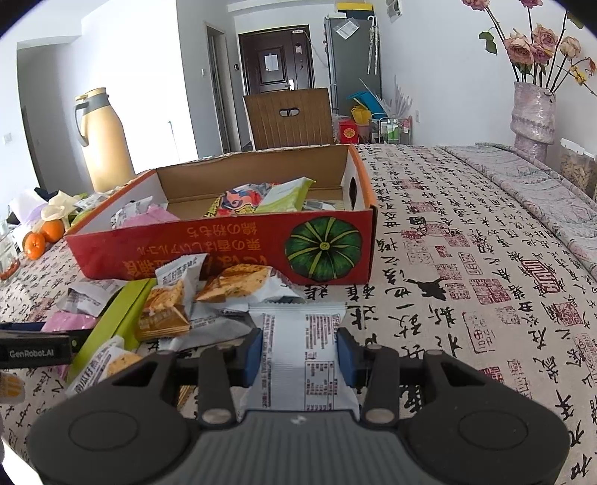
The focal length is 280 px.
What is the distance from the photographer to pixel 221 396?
0.063 m

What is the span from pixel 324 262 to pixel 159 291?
5.14 inches

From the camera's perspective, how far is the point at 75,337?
0.158 metres

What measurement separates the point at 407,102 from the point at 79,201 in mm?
2163

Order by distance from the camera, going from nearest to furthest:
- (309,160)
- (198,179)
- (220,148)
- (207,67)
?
1. (309,160)
2. (198,179)
3. (207,67)
4. (220,148)

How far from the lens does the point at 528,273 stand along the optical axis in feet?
0.698

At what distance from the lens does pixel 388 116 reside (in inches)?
79.21

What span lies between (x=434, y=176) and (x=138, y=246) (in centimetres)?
48.0

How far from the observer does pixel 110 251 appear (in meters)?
0.231

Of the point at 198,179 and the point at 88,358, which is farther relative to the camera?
the point at 198,179

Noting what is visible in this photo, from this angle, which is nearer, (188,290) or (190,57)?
(188,290)

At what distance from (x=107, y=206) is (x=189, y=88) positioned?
2.787 metres

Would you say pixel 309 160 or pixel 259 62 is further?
pixel 259 62

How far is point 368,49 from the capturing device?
2.185 m

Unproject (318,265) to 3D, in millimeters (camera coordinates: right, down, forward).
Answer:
(15, -3, 220)

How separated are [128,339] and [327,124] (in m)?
1.240

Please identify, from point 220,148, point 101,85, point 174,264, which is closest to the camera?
point 174,264

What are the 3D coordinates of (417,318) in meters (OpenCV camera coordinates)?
(0.089, 0.037, 0.193)

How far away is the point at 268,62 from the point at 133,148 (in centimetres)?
273.3

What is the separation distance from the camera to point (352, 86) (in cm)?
248.5

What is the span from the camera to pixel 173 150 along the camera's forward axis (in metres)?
2.546

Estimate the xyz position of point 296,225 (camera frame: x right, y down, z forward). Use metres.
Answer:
(-0.002, -0.031, 0.199)

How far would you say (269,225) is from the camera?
0.201 meters
